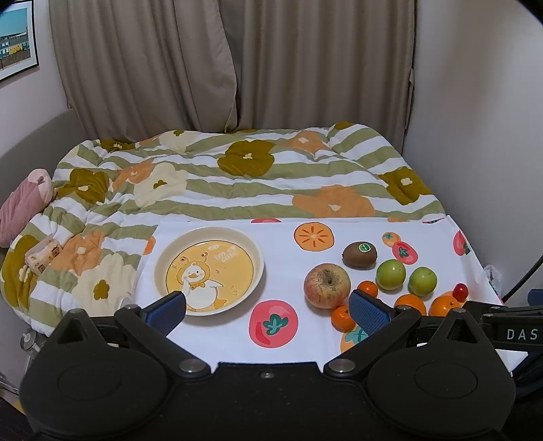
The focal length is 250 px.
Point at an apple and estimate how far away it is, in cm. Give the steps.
Position in the image: (326, 286)
Endpoints: (322, 309), (332, 264)
Size in pixels = √((332 - 322)² + (309 - 264)²) = 46 px
Physical size ≈ 7.1 cm
Depth = focal length · physical size / size in pixels = 250 · 7.1 / 46 = 38.6 cm
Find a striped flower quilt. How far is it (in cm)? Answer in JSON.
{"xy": [238, 176], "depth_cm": 103.2}
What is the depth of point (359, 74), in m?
1.174
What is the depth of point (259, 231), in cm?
53.3
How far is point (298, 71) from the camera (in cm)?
118.2
